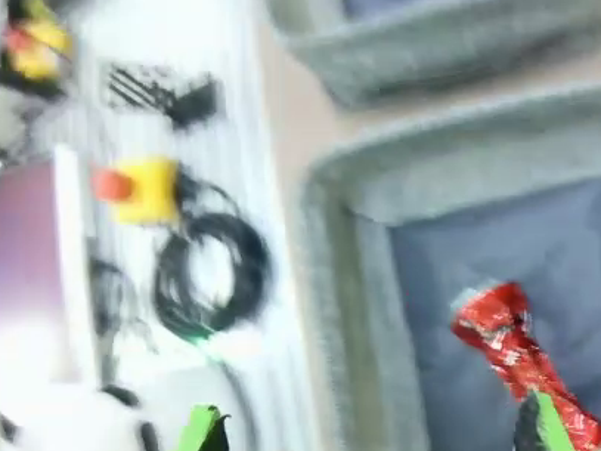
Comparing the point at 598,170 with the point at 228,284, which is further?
the point at 228,284

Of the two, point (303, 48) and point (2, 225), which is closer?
point (303, 48)

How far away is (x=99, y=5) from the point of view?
788mm

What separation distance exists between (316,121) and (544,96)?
0.678 feet

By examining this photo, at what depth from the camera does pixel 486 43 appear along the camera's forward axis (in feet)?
0.998

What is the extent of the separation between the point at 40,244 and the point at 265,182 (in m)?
0.352

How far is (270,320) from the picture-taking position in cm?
59.0

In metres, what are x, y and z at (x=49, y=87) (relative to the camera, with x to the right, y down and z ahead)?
(-0.385, -0.213, 0.740)

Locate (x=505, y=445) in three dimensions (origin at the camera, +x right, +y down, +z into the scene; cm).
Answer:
(13.9, 15.0, 32.4)

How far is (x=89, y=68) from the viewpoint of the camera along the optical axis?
78.3cm

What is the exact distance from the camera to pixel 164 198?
626mm

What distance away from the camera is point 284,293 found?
1.926 ft

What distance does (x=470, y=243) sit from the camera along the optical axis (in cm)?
35.3

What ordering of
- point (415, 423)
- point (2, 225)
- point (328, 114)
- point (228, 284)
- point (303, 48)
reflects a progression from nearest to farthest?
point (303, 48)
point (415, 423)
point (328, 114)
point (228, 284)
point (2, 225)

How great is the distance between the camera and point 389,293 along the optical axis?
37.6 cm

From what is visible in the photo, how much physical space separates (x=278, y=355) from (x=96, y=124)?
44.6cm

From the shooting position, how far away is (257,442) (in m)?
0.574

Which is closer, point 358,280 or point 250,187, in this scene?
point 358,280

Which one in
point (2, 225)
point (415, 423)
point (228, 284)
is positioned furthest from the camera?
point (2, 225)

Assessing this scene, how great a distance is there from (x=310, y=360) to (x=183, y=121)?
0.386 metres

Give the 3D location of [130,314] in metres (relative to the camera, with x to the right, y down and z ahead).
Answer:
(-0.226, 0.113, 0.677)

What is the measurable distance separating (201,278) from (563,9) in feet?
1.578

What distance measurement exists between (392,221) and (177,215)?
339 millimetres
